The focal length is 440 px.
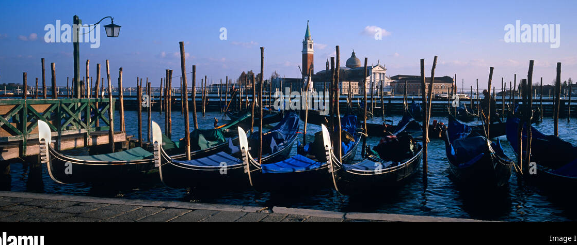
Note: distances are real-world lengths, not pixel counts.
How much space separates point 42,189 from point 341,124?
326 inches

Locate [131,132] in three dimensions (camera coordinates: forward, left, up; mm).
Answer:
(18688, 6644, -427)

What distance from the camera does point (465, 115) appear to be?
25.6 m

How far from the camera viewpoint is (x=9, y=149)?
6732mm

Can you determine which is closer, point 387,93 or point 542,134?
point 542,134

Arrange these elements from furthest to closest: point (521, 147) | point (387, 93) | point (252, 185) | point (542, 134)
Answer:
point (387, 93), point (542, 134), point (521, 147), point (252, 185)

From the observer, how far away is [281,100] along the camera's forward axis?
2422cm

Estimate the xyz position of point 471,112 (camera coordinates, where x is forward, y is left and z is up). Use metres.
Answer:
(26.00, -11.06, 0.61)

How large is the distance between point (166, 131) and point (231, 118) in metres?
8.36

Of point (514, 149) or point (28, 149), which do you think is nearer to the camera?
point (28, 149)

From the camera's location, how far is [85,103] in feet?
28.7

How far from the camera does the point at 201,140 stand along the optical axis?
30.0 feet

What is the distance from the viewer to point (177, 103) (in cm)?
3187

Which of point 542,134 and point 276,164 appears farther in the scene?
point 542,134

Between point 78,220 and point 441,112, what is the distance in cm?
2839

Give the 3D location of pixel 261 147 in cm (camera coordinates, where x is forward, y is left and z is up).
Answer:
(840, 52, -48)

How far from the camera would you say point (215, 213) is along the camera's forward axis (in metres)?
3.32

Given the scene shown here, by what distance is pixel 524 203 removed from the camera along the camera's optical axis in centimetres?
679

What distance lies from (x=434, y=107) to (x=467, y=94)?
44.2 metres

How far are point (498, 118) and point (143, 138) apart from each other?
16.9m

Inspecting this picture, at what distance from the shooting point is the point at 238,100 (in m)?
29.2

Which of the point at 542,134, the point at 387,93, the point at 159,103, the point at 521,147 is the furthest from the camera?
the point at 387,93

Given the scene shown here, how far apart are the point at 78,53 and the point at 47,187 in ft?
7.95
